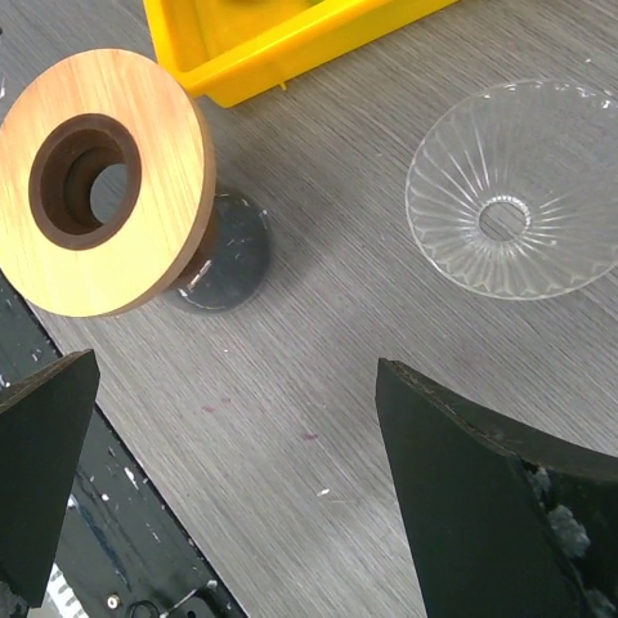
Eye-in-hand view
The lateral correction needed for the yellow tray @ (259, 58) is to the right.
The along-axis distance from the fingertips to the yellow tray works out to 8.4 inches.
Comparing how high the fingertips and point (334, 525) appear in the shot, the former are higher.
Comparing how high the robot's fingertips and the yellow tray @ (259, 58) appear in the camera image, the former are lower.
